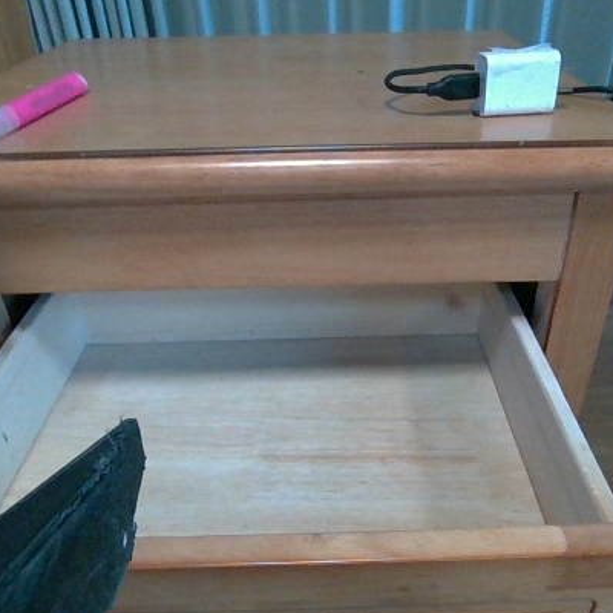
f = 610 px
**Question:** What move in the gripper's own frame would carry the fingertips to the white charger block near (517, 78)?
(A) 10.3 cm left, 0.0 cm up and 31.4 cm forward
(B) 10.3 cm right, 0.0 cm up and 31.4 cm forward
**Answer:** B

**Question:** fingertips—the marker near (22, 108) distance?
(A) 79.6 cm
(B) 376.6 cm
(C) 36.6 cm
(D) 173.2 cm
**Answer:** C

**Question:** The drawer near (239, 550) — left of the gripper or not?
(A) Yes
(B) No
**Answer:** A

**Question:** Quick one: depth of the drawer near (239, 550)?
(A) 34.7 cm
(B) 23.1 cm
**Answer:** B

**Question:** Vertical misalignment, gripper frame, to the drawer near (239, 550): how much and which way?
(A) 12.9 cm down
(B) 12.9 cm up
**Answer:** A

